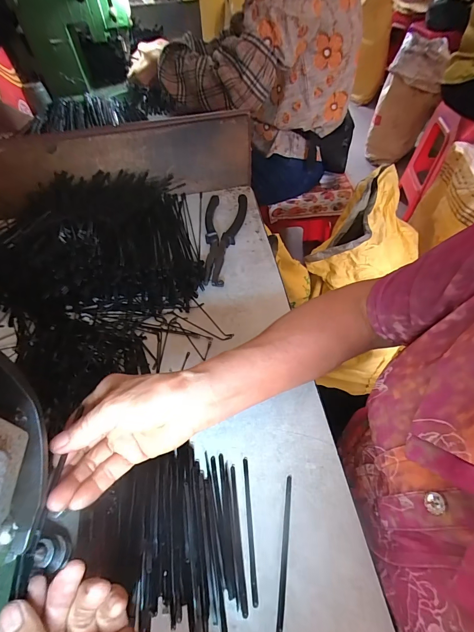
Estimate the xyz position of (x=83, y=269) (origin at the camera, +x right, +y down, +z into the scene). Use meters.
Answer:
(-0.184, -0.055, 0.385)

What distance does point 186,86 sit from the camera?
75.0 cm

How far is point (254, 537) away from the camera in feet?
0.86

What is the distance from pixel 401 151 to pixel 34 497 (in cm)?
260.7

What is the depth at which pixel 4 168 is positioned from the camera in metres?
0.49

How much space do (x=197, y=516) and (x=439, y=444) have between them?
19.3 cm

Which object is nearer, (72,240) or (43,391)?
(43,391)

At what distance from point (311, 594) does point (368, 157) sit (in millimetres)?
2502

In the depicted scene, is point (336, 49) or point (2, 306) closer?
point (2, 306)

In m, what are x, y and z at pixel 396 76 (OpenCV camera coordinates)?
(0.901, -1.355, 1.813)

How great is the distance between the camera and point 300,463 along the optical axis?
0.29m

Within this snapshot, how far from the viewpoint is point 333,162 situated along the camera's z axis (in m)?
0.99

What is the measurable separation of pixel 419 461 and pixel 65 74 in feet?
3.41

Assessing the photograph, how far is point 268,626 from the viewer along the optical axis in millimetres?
229

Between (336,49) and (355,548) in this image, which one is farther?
(336,49)

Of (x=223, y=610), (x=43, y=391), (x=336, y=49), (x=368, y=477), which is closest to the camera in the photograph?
(x=223, y=610)

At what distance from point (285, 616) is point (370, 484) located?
4.80 inches

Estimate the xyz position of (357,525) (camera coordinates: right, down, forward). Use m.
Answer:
(0.098, 0.171, 0.262)

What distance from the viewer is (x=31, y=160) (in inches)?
19.03

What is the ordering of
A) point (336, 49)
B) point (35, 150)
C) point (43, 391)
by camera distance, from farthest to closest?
point (336, 49) → point (35, 150) → point (43, 391)

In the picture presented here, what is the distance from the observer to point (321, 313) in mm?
311

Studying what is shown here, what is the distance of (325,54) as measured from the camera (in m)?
0.76

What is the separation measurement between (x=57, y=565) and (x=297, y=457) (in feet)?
0.65
